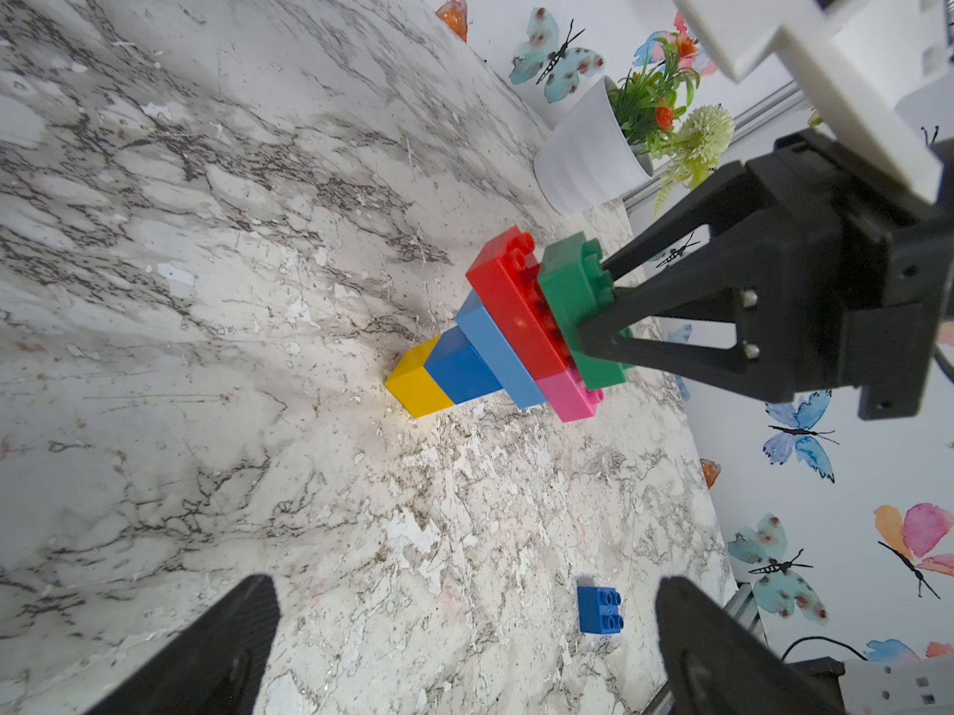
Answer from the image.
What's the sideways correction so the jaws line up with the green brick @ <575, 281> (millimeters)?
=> right: 44 mm
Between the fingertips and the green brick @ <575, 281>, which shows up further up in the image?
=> the green brick @ <575, 281>
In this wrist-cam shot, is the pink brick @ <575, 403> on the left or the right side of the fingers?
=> right
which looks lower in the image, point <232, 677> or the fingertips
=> point <232, 677>
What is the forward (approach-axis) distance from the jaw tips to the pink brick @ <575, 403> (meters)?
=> 0.105 m
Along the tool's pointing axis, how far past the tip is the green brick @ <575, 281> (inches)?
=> 3.6 in
